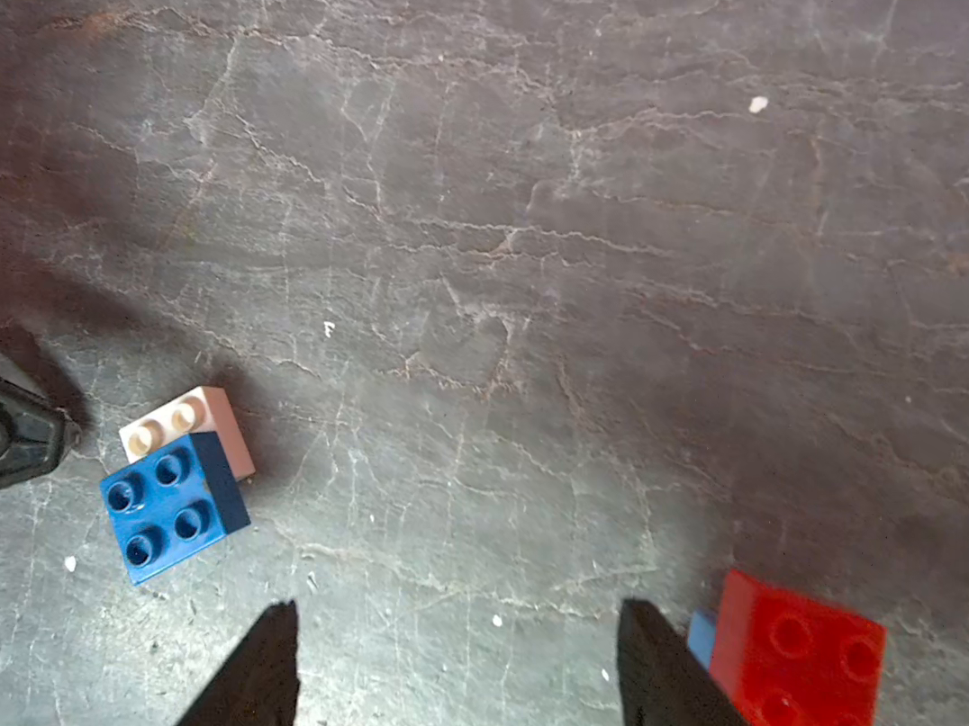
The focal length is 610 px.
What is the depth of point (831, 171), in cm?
22.7
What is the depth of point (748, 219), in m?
0.23
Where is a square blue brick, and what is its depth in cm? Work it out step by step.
Pixel: (175, 503)
Edge pixels: (146, 456), (197, 551)
Size in pixels = √((197 - 146)² + (551 - 456)²) = 108 px
Real size ≈ 3.1 cm
Distance = focal length · real size / size in pixels = 610 · 3.1 / 108 = 17.5 cm
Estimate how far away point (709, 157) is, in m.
0.23
